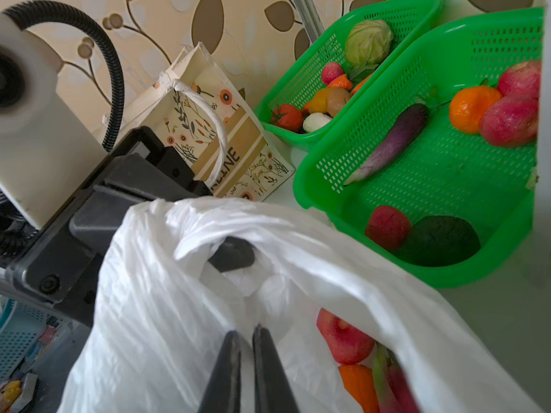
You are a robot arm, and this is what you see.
**In a NumPy image array indexed as img[row, col] with row 0 at the top, is the row index of the red fruit @ column 351, row 345 smaller than that of the red-pink fruit @ column 509, row 120?**
no

**If the red-pink fruit @ column 509, row 120 were pushed a little toward the right edge of the frame, would it get farther from the centre?**
yes

